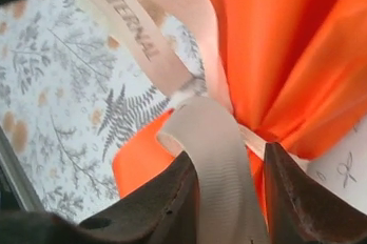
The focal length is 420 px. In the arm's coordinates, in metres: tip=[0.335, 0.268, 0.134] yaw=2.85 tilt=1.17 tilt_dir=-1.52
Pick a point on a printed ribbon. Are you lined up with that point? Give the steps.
Printed ribbon: at (229, 213)
Going straight down, the gripper lands at: (364, 158)
Offset right in the picture ≈ 0.009 m (measured in the arm's xy plane; from this camera angle, the point appears left of the landing spot)
Offset up in the picture ≈ -0.021 m
Picture right, in the arm's axes = (cos(yaw), sin(yaw)) = (cos(2.85), sin(2.85)) = (-0.958, 0.287)
Picture up, in the arm's axes = (-sin(yaw), cos(yaw)) = (-0.287, -0.958)
Move = offset right × picture right + offset up × picture up = 0.009 × (-0.958, 0.287) + (-0.021) × (-0.287, -0.958) = (-0.003, 0.023) m
Goal = tip + move = (0.335, 0.268) + (-0.003, 0.023) = (0.332, 0.291) m
Distance to move = √((-0.003)² + 0.023²) = 0.023 m
Lined up (within 0.02 m)? 0.023 ≥ 0.02, so no
